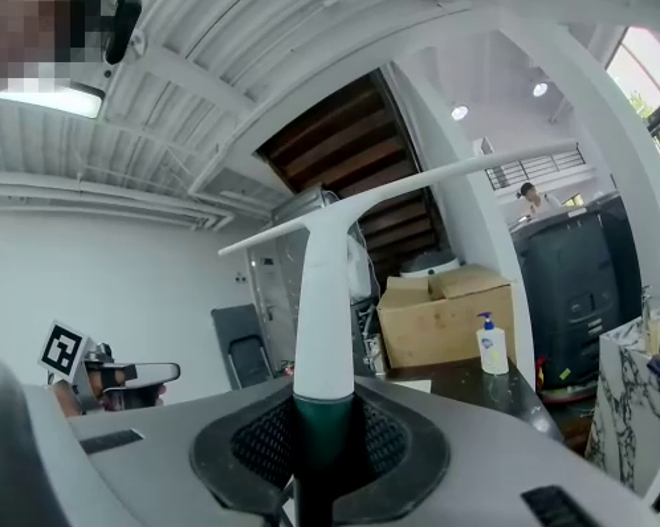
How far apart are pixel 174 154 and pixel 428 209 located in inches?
109.75

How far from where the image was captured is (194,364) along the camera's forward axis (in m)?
1.786

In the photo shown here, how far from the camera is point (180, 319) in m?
1.874

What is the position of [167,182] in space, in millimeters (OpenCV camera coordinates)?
(-1857, -956, 1863)

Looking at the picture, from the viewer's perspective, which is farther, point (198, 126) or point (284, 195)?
point (284, 195)

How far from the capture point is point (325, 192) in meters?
1.349

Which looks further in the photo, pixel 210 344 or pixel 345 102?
pixel 210 344

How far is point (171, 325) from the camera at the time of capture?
5.823 feet

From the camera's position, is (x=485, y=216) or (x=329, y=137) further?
(x=329, y=137)

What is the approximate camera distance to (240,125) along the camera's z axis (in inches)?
52.85

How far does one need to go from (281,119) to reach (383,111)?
89.0 centimetres

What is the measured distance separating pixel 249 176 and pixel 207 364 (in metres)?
2.120

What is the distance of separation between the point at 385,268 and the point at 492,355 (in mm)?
2421

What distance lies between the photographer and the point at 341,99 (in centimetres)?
146.7

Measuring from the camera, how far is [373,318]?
123.5cm

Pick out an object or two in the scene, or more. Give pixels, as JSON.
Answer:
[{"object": "squeegee", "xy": [324, 307]}]

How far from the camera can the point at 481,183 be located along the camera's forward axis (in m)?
0.813

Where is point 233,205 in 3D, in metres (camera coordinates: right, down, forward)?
(-1.141, -0.694, 2.226)
